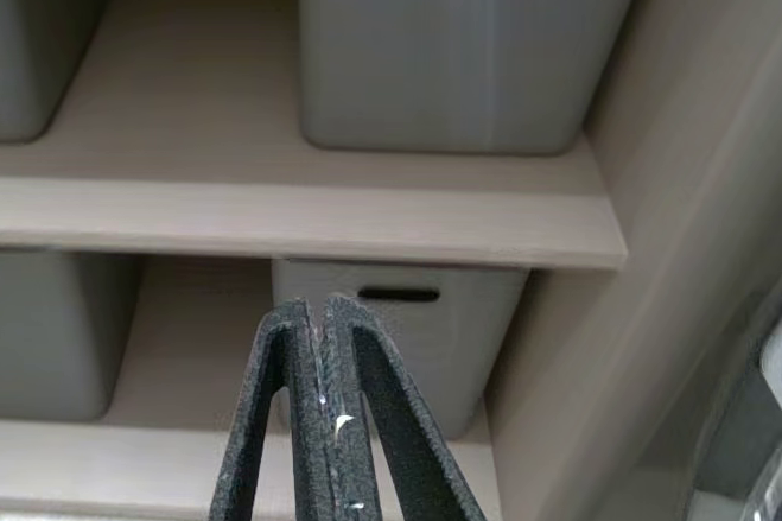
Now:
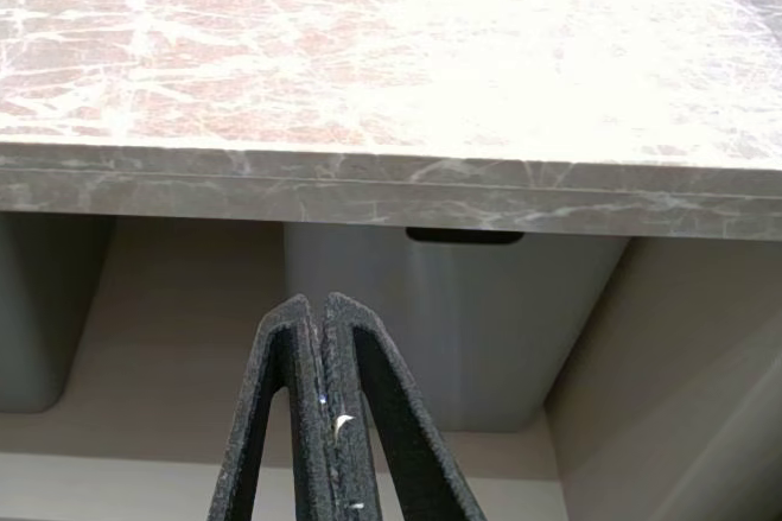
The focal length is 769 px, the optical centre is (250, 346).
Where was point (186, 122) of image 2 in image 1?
out of view
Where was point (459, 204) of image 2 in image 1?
out of view
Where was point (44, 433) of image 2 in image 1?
[27, 166]
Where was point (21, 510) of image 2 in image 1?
[0, 229]
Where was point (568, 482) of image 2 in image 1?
[618, 194]
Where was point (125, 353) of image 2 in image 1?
[119, 102]
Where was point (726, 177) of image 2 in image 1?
out of view
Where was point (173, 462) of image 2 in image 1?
[171, 189]
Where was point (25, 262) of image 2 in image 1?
out of view
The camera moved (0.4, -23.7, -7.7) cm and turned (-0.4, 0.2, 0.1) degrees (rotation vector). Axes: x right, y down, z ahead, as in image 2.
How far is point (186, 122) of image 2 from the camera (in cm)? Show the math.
Same point in image 1: out of view, so can't triangulate
Depth ≈ 31.2 cm
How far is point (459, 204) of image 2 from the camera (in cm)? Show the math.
Same point in image 1: out of view, so can't triangulate
Depth ≈ 31.5 cm
